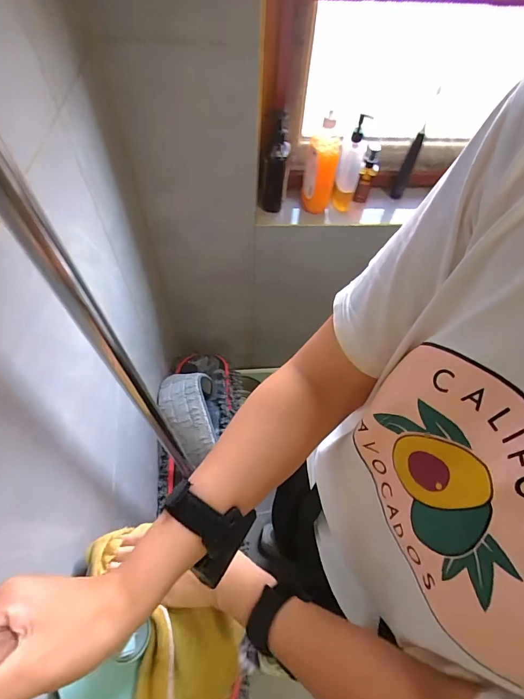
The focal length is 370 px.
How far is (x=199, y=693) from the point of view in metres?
0.373

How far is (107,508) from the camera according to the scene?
0.524 meters

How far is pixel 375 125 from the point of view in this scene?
2.846 ft

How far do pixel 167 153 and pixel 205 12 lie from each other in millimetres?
357

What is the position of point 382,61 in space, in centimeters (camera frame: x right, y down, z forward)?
(26.2, -62.8, 80.0)

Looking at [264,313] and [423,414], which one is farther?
[264,313]

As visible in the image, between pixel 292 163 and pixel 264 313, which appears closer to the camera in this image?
pixel 292 163

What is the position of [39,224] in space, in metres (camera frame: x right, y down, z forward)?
(-0.153, -0.085, 0.250)

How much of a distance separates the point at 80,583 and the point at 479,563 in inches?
9.61

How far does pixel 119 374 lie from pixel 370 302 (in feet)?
0.912

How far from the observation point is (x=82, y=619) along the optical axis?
0.726ft

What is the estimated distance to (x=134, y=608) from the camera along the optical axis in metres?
0.241

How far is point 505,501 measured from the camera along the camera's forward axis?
18.9 centimetres

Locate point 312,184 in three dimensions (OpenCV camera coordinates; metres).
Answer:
(0.113, -0.371, 0.831)

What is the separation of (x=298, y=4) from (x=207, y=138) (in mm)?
282

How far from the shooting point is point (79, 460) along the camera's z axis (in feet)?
1.506

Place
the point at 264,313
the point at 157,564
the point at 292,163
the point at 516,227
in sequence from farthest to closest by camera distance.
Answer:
the point at 264,313
the point at 292,163
the point at 157,564
the point at 516,227

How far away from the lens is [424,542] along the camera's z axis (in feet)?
0.817

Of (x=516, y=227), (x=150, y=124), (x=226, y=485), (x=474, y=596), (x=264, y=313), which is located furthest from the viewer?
(x=264, y=313)

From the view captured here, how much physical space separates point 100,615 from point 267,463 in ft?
0.478

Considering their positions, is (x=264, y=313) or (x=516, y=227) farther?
(x=264, y=313)

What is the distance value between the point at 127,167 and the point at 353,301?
723mm

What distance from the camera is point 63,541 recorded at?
440 millimetres
